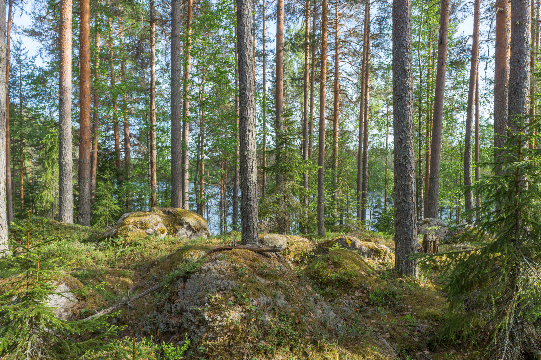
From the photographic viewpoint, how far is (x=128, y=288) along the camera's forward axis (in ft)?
18.6

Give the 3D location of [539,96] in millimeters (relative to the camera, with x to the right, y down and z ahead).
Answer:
(4879, -1512, 4967)

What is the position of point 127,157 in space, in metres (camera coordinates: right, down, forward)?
(-9.08, -1.43, 17.41)

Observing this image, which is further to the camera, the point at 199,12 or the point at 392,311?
the point at 199,12

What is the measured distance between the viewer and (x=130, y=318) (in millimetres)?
4570

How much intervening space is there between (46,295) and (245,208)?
3645mm

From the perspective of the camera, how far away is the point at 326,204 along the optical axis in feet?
44.7

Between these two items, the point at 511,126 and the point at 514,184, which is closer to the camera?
the point at 514,184

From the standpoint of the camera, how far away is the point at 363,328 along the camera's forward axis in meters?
4.51

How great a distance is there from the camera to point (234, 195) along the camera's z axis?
14844 mm

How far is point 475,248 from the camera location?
3648 mm

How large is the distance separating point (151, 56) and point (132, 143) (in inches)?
259

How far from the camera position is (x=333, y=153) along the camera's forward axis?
1775 cm

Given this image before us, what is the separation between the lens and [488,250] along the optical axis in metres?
3.43

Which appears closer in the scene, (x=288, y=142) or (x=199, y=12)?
(x=288, y=142)

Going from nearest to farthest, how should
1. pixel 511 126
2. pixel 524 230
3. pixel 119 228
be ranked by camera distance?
pixel 524 230 < pixel 511 126 < pixel 119 228

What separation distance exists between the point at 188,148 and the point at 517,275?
39.1ft

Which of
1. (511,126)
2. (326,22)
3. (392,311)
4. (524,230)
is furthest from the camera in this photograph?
(326,22)

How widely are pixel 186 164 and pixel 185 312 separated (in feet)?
35.0

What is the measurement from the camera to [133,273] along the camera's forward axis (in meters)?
6.46

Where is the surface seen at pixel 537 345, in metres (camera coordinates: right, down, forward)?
(3.16, 1.96, 3.23)

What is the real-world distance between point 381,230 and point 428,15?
42.4ft

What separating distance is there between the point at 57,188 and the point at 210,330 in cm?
1376
